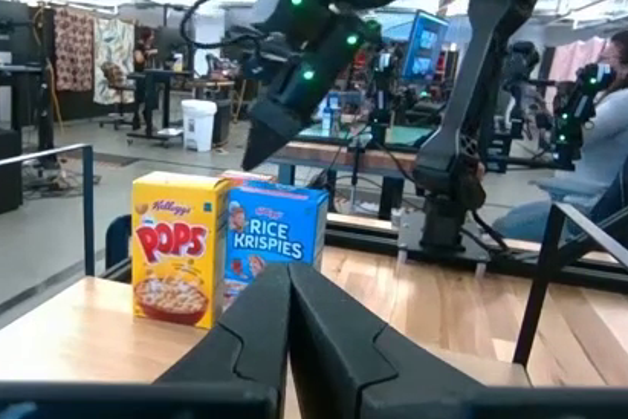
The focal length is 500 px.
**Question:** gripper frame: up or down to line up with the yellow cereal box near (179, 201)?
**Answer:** Down

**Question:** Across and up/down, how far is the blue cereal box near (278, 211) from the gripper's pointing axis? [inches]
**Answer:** Right by 0.5 inches, then down by 3.2 inches

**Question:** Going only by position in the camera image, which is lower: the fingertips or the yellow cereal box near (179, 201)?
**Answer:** The fingertips

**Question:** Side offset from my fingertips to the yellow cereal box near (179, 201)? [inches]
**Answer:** Left by 2.5 inches

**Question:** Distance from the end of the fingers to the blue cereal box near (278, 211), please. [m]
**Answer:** ~0.269 meters

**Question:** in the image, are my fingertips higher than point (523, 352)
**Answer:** Yes

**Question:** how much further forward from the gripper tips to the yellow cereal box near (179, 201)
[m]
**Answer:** ~0.271 meters

